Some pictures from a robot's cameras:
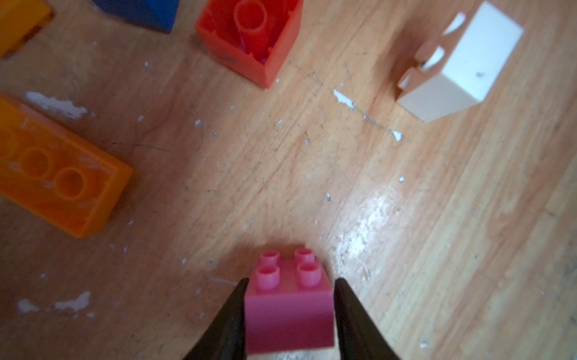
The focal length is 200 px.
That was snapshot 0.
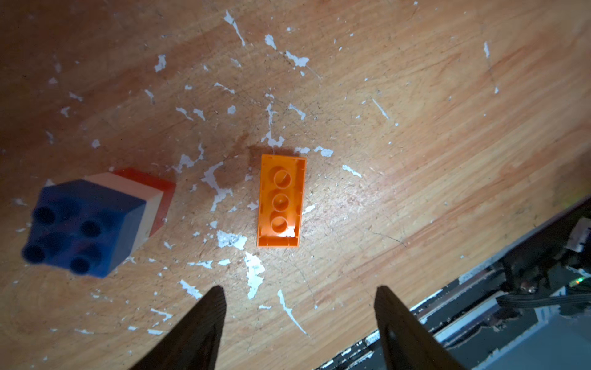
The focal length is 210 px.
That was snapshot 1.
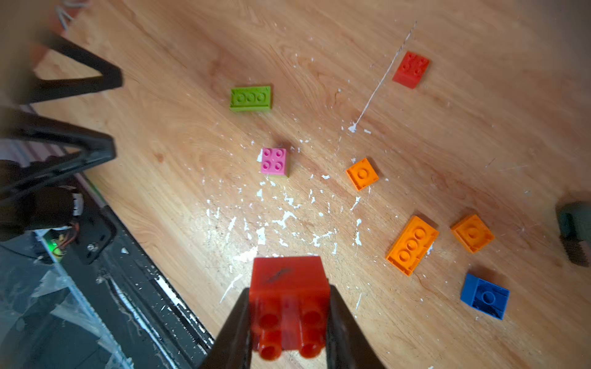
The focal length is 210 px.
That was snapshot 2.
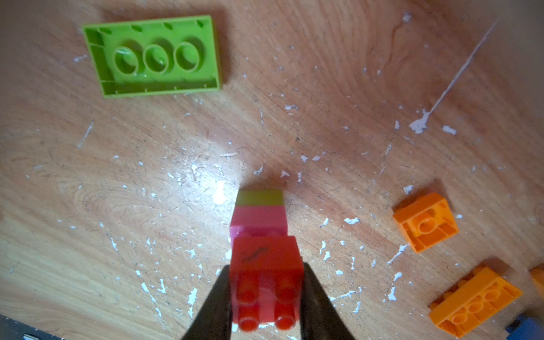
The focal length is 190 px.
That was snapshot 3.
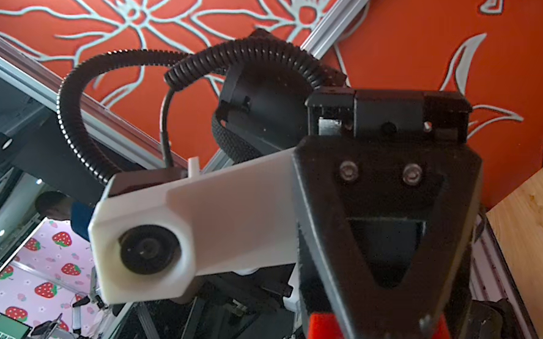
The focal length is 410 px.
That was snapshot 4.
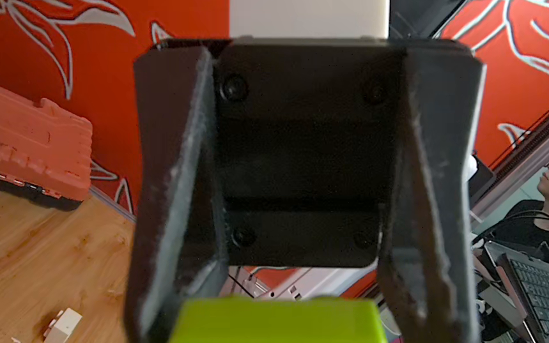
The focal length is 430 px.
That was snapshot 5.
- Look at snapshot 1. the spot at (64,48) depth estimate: 0.12 meters.
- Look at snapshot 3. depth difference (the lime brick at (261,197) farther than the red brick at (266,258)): 0.05 meters.
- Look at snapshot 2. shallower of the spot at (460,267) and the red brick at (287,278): The red brick at (287,278).
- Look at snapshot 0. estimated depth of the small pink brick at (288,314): 0.07 meters.
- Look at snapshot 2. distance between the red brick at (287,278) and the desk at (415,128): 0.29 meters.
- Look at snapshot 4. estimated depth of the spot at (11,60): 0.70 meters.
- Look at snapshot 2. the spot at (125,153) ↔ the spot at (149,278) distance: 0.20 meters.
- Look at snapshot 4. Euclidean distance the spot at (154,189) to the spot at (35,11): 0.62 meters.
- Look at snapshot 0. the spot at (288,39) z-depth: 0.09 meters.
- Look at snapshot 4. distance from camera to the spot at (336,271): 0.10 meters.
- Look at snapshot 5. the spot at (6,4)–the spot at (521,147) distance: 0.89 meters.
